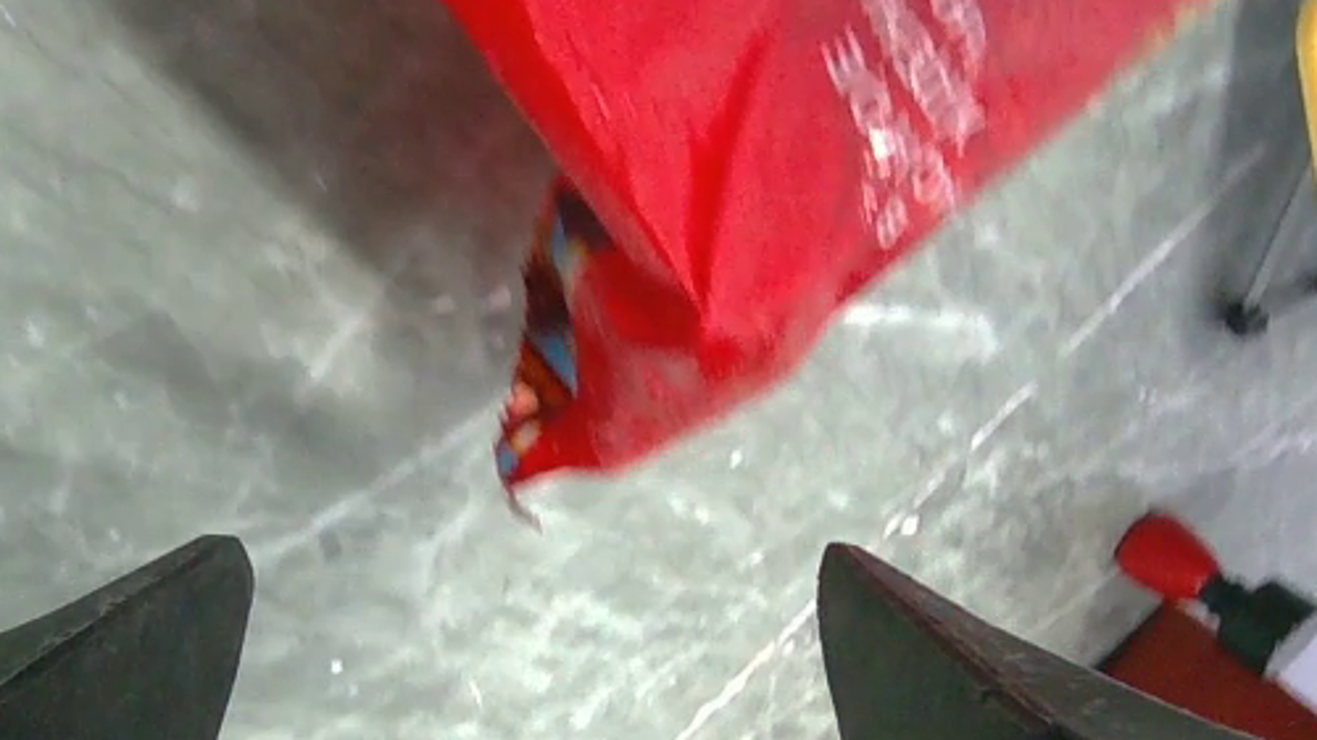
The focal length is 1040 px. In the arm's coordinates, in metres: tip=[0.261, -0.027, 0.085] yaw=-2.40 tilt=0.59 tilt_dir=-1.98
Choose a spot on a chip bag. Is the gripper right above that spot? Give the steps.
Chip bag: pixel (780, 22)
Where the gripper would land: (370, 324)
Gap right in the picture ≈ 0.029 m
Gap up in the picture ≈ 0.072 m
Picture right, in the arm's axes = (cos(yaw), sin(yaw)) = (cos(-2.40), sin(-2.40)) = (-0.737, -0.675)
Picture up, in the arm's axes = (-sin(yaw), cos(yaw)) = (0.675, -0.737)
Move = gap right · picture right + gap up · picture up = 0.029 · (-0.737, -0.675) + 0.072 · (0.675, -0.737) = (0.027, -0.073) m
Target = tip + move = (0.261, -0.027) + (0.027, -0.073) = (0.288, -0.100) m
Distance to move = √(0.027² + (-0.073)²) = 0.078 m
Lined up (within 0.02 m)? 0.078 ≥ 0.02, so no
